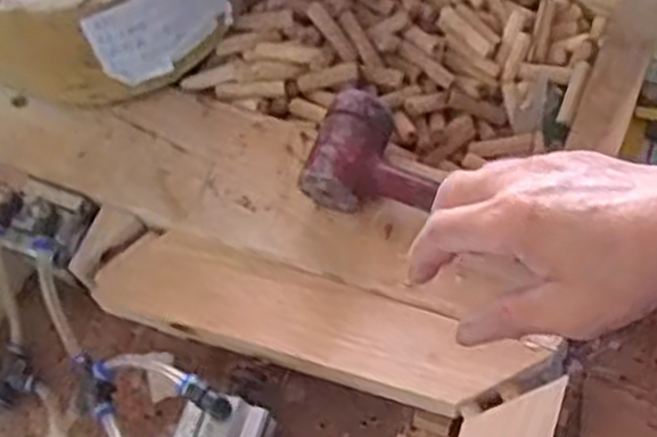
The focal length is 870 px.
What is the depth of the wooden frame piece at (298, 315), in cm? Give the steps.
Edges: (102, 267), (535, 387)
Real size ≈ 29.5 cm
Apparent size = √((535 - 102)² + (387 - 267)²) = 449 px
Depth = focal length × real size / apparent size = 870 × 29.5 / 449 = 57.2 cm
